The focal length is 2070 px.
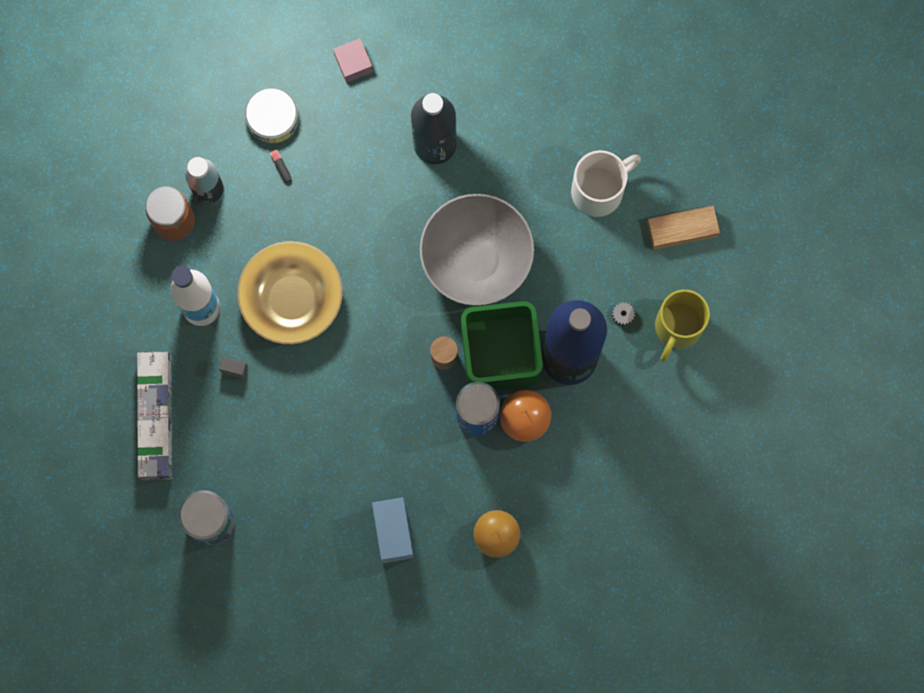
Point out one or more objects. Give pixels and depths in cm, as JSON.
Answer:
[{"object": "gear", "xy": [621, 318], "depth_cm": 328.3}, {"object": "cylinder", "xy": [443, 353], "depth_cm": 322.9}]

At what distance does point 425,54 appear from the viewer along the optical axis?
133.12 inches

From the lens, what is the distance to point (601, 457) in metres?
3.257

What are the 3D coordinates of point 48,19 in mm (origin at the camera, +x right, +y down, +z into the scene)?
(-677, -536, 3394)

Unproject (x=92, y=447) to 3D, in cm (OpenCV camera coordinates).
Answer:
(-58.1, 15.9, 326.2)

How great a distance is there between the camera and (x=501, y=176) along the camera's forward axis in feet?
10.966

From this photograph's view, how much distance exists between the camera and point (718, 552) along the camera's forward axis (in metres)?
3.229

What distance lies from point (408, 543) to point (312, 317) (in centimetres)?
40.0

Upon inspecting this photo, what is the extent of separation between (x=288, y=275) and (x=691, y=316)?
0.645m

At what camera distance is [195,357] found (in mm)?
3289

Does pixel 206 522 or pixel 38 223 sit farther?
pixel 38 223

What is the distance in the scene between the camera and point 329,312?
10.750ft

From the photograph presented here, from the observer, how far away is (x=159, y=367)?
324.7cm

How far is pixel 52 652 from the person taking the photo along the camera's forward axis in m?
3.203

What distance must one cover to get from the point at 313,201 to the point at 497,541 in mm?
630

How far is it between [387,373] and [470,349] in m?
0.138
